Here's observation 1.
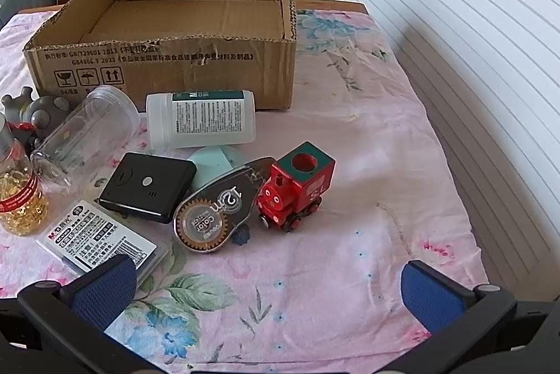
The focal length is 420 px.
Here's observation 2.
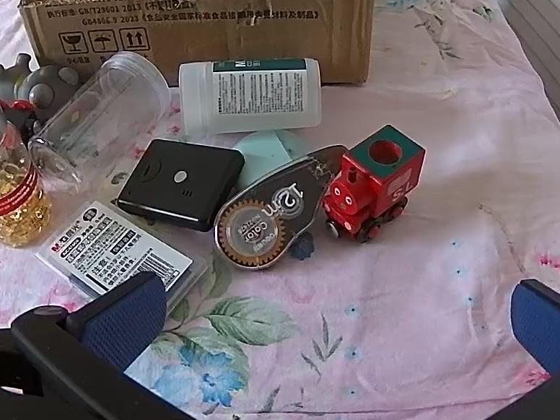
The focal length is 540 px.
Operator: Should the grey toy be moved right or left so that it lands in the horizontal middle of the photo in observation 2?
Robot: right
